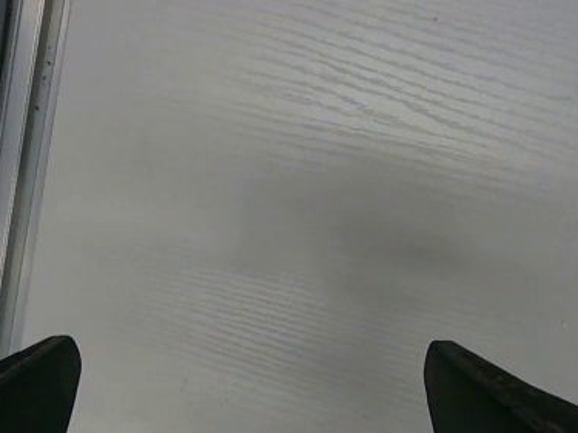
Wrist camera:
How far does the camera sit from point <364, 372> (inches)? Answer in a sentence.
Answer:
From the lens, point <364, 372> is about 9.9 in away.
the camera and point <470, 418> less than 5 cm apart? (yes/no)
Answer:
No
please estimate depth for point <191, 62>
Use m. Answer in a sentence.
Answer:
Point <191, 62> appears at a camera distance of 0.248 m.
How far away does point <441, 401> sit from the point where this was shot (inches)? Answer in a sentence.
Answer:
From the viewpoint of this photo, point <441, 401> is 5.2 in away.
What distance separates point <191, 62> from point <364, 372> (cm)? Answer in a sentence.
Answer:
From point <191, 62> to point <364, 372> it is 14.6 cm.
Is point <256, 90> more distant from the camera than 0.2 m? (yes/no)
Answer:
Yes
